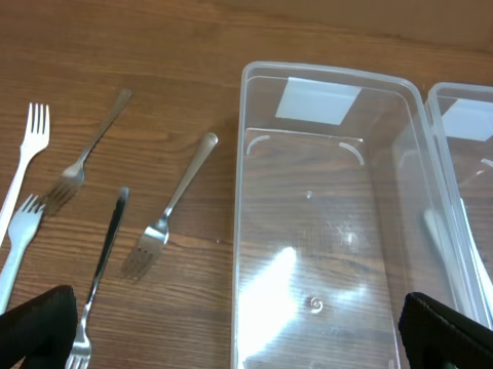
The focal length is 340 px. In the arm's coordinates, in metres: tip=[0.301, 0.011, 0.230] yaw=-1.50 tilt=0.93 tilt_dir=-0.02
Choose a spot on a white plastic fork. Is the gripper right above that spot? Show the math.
White plastic fork: pixel (37, 131)
Going straight down, the gripper lands at: (205, 337)
Error right in the picture ≈ -0.203 m
Error up in the picture ≈ 0.211 m
Picture right, in the arm's axes = (cos(yaw), sin(yaw)) = (cos(-1.50), sin(-1.50)) = (0.071, -0.997)
Picture up, in the arm's axes = (-sin(yaw), cos(yaw)) = (0.997, 0.071)
Move = error right · picture right + error up · picture up = -0.203 · (0.071, -0.997) + 0.211 · (0.997, 0.071) = (0.196, 0.217) m
New position = tip + move = (0.301, 0.011) + (0.196, 0.217) = (0.497, 0.228) m
Length of the move = √(0.196² + 0.217²) = 0.292 m
Lined up (within 0.02 m)? 0.292 ≥ 0.02, so no
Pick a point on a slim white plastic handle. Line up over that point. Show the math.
Slim white plastic handle: pixel (16, 183)
Going straight down, the gripper lands at: (205, 337)
Error right in the picture ≈ -0.205 m
Error up in the picture ≈ 0.144 m
Picture right, in the arm's axes = (cos(yaw), sin(yaw)) = (cos(-1.50), sin(-1.50)) = (0.071, -0.997)
Picture up, in the arm's axes = (-sin(yaw), cos(yaw)) = (0.997, 0.071)
Move = error right · picture right + error up · picture up = -0.205 · (0.071, -0.997) + 0.144 · (0.997, 0.071) = (0.129, 0.215) m
New position = tip + move = (0.301, 0.011) + (0.129, 0.215) = (0.430, 0.226) m
Length of the move = √(0.129² + 0.215²) = 0.251 m
Lined up before moving (within 0.02 m)? 0.251 ≥ 0.02, so no
